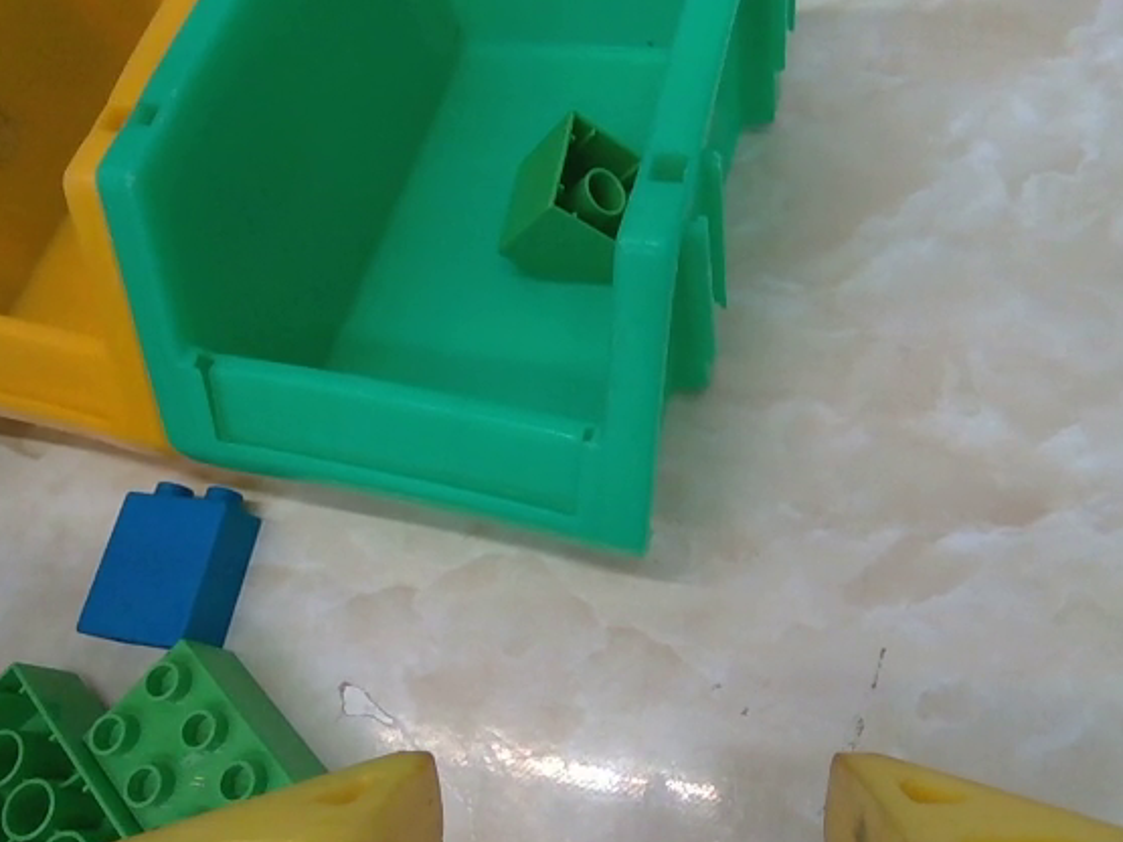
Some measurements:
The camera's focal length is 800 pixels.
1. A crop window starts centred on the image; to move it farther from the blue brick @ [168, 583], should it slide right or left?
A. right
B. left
A
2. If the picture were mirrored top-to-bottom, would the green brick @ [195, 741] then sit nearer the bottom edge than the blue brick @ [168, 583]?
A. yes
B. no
B
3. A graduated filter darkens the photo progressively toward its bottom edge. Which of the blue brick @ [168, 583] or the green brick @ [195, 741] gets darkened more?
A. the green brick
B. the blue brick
A
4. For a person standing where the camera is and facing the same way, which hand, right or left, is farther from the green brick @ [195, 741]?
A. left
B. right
B
